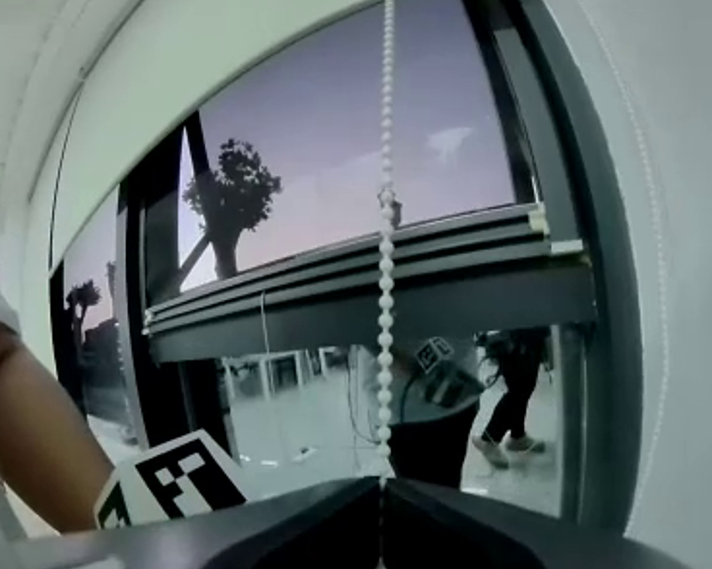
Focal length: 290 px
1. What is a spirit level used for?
It is used to check whether a surface is level or plumb.
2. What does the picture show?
A gripper with dark jaws is at a white beaded blind chain in front of a window.
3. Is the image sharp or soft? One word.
Soft
4. closer to camera: the spot at (598, 281) or the spot at (240, 283)?
The spot at (598, 281).
5. how far between the spot at (598, 281) and the point at pixel (358, 285)
Roughly is fine.
270 mm.
6. I'd like the distance from the camera to the point at pixel (358, 285). Roughly is fine.
367 mm.
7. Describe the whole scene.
A white beaded chain hangs in front of a dark-framed window with a pale roller blind, and dark gripper jaws are at the bottom edge. Trees stand outside against a purplish sky, while the lower glass shows reflections of people in a bright room. A bare arm and a black-and-white patterned marker are at the lower left.
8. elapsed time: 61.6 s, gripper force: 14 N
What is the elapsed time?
61.6 s
